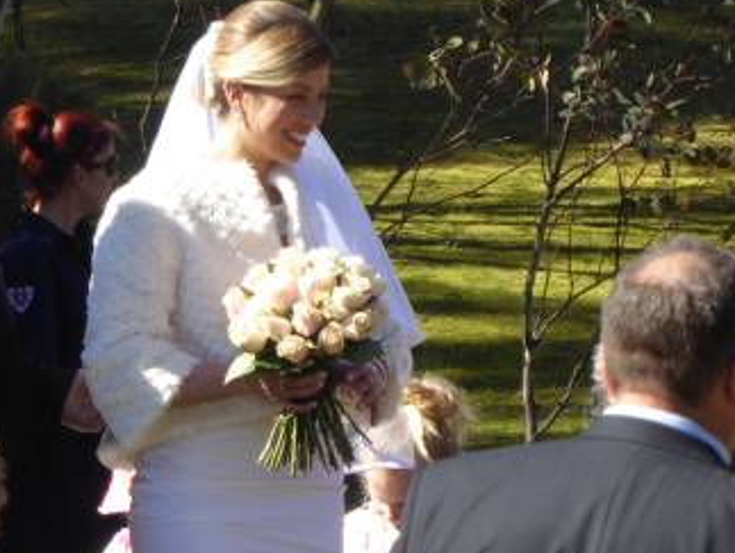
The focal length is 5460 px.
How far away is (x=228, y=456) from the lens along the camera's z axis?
38.5 ft

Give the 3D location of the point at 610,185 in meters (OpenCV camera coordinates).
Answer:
(1.40, -0.52, 31.42)

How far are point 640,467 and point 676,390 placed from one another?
0.16 m

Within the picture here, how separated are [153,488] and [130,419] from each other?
0.26 m

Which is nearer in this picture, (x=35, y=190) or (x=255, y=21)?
(x=255, y=21)

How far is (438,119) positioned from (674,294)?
2920 cm

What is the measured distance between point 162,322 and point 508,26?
6928 millimetres

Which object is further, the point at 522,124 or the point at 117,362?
the point at 522,124

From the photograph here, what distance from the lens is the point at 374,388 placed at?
463 inches

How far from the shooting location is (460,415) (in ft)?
42.9

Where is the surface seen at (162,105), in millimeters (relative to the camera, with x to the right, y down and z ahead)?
(-1269, -1058, 33851)

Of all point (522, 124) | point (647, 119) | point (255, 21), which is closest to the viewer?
point (255, 21)

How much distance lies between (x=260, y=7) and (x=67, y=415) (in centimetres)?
119

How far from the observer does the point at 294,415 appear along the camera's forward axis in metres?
11.5

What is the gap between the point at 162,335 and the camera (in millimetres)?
11726

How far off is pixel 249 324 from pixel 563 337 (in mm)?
15224

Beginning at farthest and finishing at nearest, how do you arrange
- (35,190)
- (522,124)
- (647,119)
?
(522,124) > (647,119) > (35,190)

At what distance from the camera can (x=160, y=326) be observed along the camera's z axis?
11734mm

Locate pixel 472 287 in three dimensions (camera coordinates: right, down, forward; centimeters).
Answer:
(54, 6, 2803)

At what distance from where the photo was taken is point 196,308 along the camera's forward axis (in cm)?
1187

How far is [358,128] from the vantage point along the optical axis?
3624 centimetres

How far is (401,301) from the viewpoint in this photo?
12.2 metres

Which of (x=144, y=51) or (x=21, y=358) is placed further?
(x=144, y=51)
